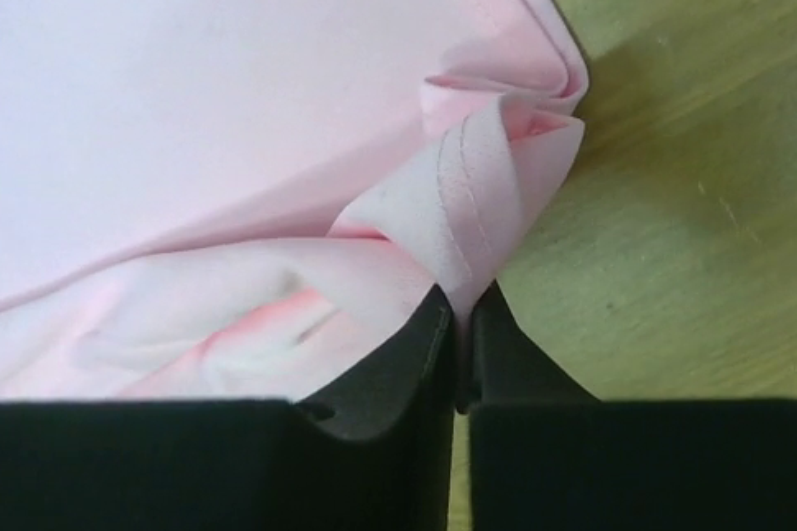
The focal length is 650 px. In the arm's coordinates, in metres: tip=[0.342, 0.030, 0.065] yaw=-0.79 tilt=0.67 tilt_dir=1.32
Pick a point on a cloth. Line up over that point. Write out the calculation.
Cloth: pixel (275, 73)
Spot straight below the gripper: (535, 221)
Error right in the image ≈ -0.089 m
Error up in the image ≈ 0.041 m
Image right, in the arm's axes = (cos(yaw), sin(yaw)) = (cos(-0.79), sin(-0.79)) = (0.704, -0.710)
Image up, in the arm's axes = (-sin(yaw), cos(yaw)) = (0.710, 0.704)
Move = error right * image right + error up * image up = -0.089 * (0.704, -0.710) + 0.041 * (0.710, 0.704) = (-0.034, 0.092) m
New position = tip + move = (0.342, 0.030) + (-0.034, 0.092) = (0.308, 0.122) m
Length of the move = sqrt((-0.034)^2 + 0.092^2) = 0.098 m
Already lined up (within 0.02 m)? 0.098 >= 0.02, so no
